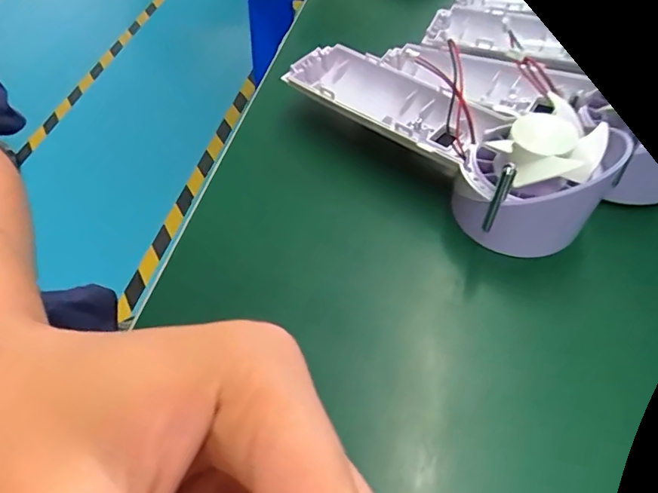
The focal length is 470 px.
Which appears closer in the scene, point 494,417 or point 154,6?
point 494,417

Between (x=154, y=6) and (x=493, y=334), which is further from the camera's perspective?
(x=154, y=6)

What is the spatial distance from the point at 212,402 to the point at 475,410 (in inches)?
16.38

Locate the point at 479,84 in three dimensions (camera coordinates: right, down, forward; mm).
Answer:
(94, -101, 292)

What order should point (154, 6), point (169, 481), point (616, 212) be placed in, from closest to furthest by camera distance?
point (169, 481) < point (616, 212) < point (154, 6)

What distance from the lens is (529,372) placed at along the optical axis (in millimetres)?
407

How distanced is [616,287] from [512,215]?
0.16 m

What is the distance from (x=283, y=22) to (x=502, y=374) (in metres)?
0.92

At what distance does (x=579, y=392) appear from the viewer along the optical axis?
1.309ft

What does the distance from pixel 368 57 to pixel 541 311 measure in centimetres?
22.7

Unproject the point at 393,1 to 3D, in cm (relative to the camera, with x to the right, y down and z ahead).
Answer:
(6.5, -24.7, 47.4)

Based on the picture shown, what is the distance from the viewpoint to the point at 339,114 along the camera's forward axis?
0.26 meters

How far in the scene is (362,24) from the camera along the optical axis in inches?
23.45

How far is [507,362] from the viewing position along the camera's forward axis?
0.41 m

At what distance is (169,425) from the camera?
93 mm

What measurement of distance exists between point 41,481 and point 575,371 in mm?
401

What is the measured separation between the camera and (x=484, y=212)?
213 mm

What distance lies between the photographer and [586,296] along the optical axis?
1.071ft

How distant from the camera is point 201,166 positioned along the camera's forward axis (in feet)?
4.42

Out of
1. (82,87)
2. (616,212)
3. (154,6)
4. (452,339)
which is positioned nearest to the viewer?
(616,212)

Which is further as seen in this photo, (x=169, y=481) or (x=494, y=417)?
(x=494, y=417)

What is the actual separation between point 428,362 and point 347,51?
30.0cm

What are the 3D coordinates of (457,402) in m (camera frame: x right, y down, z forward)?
(0.128, 0.155, 0.467)
